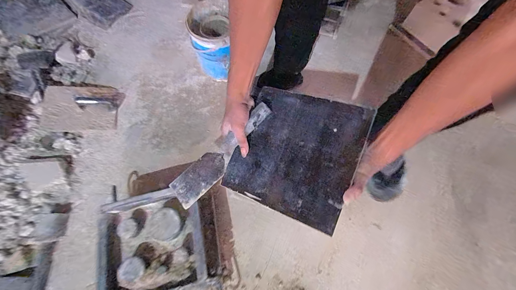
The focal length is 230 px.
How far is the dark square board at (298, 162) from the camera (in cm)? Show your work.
Endpoints: (319, 97), (277, 211)
Real span ≈ 23.6 cm
Span in the image = sqrt((319 - 277)^2 + (211 - 97)^2) = 121 px
Depth = focal length * real span / span in the image = 230 * 23.6 / 121 = 44.9 cm
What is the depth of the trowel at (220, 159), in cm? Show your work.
Endpoints: (176, 197), (271, 111)
Real span ≈ 26.8 cm
Span in the image = sqrt((271 - 176)^2 + (197 - 111)^2) = 128 px
Depth = focal length * real span / span in the image = 230 * 26.8 / 128 = 48.2 cm
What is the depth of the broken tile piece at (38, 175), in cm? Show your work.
Endpoints: (20, 173), (62, 173)
Real span ≈ 12.5 cm
Span in the image = 62 - 20 = 42 px
Depth = focal length * real span / span in the image = 230 * 12.5 / 42 = 68.5 cm
